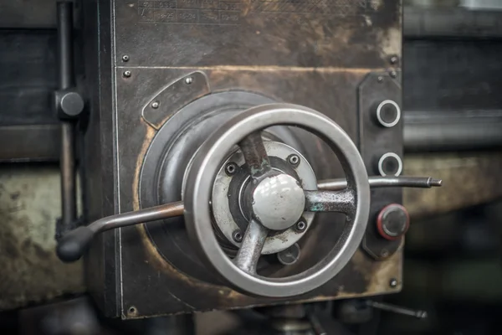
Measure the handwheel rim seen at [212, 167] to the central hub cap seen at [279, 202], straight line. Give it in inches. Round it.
3

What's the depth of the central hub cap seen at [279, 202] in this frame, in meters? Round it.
1.08

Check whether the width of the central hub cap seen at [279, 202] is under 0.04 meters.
No.

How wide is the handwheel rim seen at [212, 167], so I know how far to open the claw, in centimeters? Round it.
20

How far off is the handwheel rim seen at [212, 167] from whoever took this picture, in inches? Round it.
42

